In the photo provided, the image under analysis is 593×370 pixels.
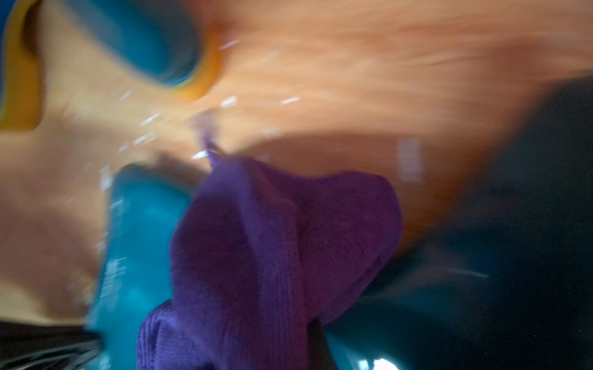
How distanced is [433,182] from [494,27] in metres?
0.098

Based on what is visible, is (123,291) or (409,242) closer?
(409,242)

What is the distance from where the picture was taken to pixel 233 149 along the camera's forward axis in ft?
0.545

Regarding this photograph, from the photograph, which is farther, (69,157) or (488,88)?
(69,157)

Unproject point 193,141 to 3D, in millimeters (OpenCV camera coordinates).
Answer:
(-83, -33, 174)

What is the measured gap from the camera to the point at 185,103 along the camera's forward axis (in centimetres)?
17.7

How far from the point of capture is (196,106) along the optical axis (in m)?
0.174

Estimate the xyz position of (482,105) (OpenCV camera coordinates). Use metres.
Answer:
(0.121, -0.046, 0.131)

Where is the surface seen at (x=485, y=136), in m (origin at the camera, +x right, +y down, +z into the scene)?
(0.122, -0.027, 0.130)

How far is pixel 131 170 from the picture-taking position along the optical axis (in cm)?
17.9

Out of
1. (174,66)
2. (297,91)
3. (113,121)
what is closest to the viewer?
(174,66)

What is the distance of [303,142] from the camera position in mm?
155

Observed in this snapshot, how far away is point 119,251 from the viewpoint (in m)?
0.173

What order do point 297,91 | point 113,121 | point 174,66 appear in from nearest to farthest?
1. point 174,66
2. point 297,91
3. point 113,121

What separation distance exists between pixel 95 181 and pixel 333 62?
0.236 metres

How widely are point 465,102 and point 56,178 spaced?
0.359 meters

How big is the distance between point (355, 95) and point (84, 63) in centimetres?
25.9

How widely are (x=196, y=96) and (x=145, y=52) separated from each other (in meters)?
0.052

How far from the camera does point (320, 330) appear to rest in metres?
0.075

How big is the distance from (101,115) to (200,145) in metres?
0.112

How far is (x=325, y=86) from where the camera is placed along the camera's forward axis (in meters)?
0.152

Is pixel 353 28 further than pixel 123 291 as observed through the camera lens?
No

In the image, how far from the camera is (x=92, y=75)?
0.657 feet
